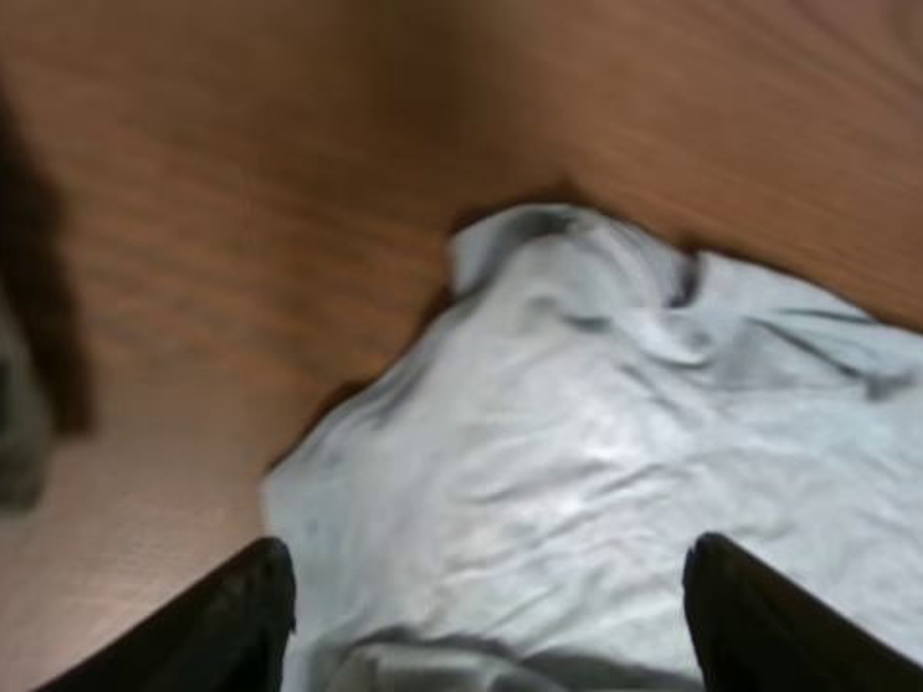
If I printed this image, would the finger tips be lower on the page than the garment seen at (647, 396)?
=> yes
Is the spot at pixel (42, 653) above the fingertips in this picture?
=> no
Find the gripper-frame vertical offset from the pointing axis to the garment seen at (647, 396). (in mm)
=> 62 down
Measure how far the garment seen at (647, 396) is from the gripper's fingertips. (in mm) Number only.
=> 179
